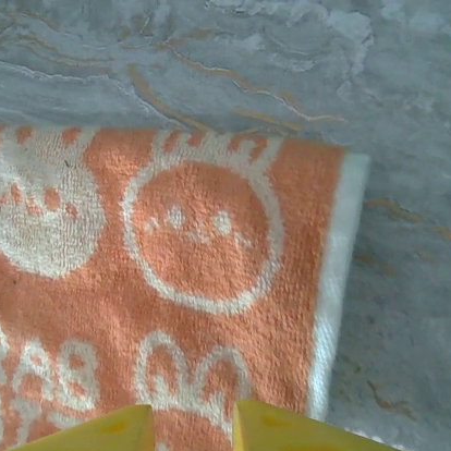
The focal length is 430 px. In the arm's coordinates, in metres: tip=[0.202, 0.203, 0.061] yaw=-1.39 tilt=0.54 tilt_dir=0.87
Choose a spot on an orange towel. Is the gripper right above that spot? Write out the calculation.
Orange towel: pixel (40, 280)
Where the gripper would land: (230, 381)
Gap right in the picture ≈ -0.064 m
Gap up in the picture ≈ 0.029 m
Picture right, in the arm's axes = (cos(yaw), sin(yaw)) = (cos(-1.39), sin(-1.39)) = (0.180, -0.984)
Picture up, in the arm's axes = (-sin(yaw), cos(yaw)) = (0.984, 0.180)
Move = gap right × picture right + gap up × picture up = -0.064 × (0.180, -0.984) + 0.029 × (0.984, 0.180) = (0.017, 0.068) m
New position = tip + move = (0.202, 0.203) + (0.017, 0.068) = (0.219, 0.271) m
Distance to move = √(0.017² + 0.068²) = 0.070 m
Lined up (within 0.02 m)? 0.070 ≥ 0.02, so no
